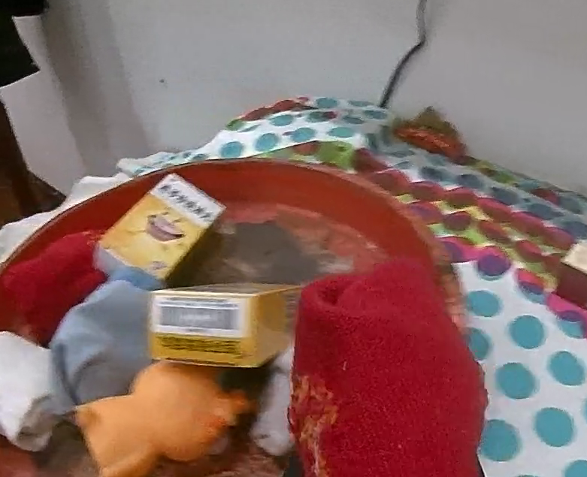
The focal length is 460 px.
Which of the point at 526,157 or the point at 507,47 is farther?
the point at 526,157

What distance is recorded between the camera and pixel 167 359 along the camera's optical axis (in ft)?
0.619

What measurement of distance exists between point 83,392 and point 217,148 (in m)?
0.288

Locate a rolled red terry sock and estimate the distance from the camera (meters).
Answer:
(388,419), 0.074 meters

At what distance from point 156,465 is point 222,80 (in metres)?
0.553

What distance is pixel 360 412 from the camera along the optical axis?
0.075 metres

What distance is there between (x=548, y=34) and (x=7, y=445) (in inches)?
19.06

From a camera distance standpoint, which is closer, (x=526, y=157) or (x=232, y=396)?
(x=232, y=396)

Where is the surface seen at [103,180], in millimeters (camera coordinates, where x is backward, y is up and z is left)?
(-739, 108, 324)

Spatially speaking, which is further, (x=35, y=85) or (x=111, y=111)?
(x=35, y=85)

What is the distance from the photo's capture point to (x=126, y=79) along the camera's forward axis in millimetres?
831

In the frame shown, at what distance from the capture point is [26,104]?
141.5 cm

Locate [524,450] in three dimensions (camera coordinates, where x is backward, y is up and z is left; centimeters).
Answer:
(-18.7, -10.1, -11.1)

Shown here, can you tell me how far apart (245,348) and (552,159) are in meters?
0.334

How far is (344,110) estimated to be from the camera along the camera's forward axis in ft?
1.510

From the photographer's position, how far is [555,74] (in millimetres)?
329

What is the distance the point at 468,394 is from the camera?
0.077m

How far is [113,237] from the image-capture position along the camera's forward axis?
283mm
